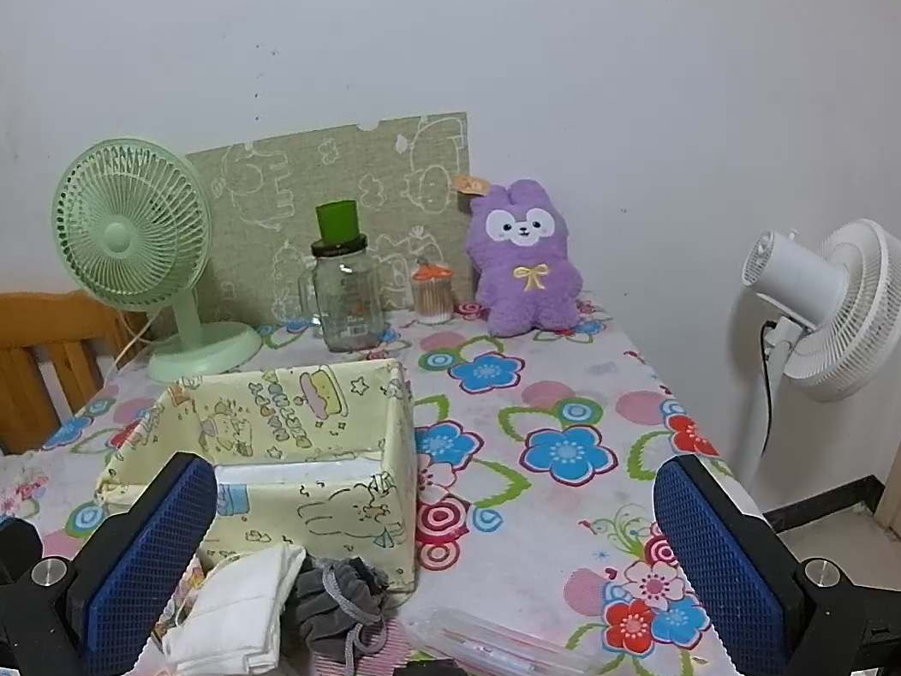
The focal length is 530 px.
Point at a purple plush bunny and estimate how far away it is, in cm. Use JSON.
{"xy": [516, 236], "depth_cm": 66.5}
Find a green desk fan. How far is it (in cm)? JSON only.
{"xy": [131, 210], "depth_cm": 51.8}
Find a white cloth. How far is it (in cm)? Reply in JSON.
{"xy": [226, 639], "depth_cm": 20.6}
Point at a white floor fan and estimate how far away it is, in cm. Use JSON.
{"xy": [845, 295], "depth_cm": 58.8}
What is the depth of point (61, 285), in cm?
76.8
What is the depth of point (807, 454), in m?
0.947
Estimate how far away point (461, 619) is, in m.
0.255
